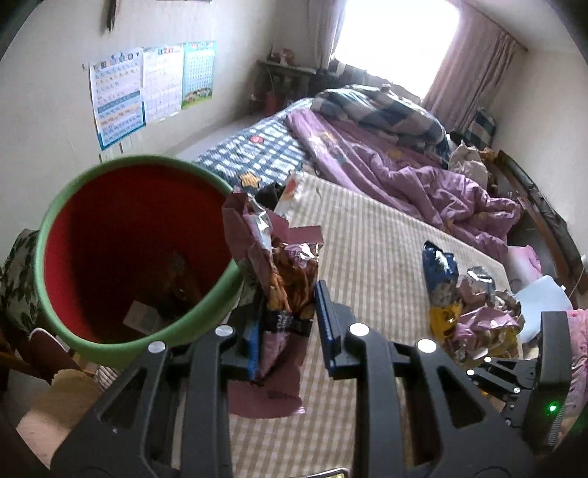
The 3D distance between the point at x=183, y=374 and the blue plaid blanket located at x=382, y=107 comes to 1.8 meters.
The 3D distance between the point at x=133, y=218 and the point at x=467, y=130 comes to 3.1 meters.
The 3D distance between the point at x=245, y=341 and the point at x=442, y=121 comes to 3.0 meters.
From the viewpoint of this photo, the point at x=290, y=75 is 2.3 meters away.
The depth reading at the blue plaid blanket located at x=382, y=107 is 1.4 meters.
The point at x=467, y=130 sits 1.9 meters from the camera.
